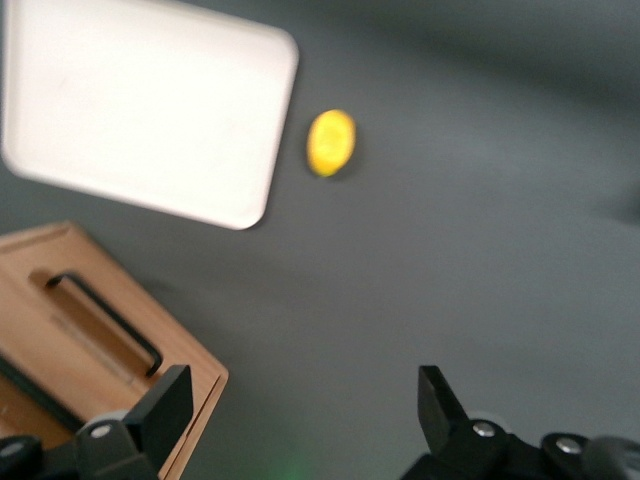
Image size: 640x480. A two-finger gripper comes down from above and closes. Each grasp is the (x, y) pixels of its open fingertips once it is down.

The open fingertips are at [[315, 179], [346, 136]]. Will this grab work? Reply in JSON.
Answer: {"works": false, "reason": "finger_hits_object"}

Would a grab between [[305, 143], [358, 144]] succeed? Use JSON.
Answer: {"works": true}

